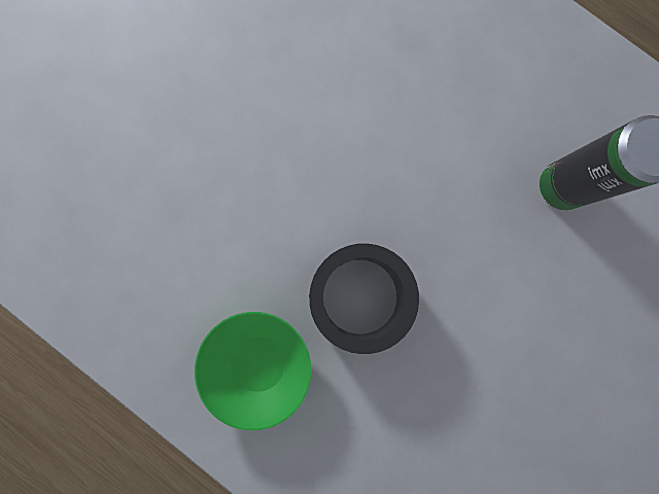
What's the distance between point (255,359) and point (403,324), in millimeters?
153

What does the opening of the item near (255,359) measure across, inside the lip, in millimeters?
106

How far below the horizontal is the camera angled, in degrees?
85

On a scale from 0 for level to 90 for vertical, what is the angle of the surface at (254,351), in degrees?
0

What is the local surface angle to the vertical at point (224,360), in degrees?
51

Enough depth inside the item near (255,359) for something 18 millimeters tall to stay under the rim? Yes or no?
Yes

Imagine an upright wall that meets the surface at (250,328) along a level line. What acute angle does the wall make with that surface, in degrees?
48

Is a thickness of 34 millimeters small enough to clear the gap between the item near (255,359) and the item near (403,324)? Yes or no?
No

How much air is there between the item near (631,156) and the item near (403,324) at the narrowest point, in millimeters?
167

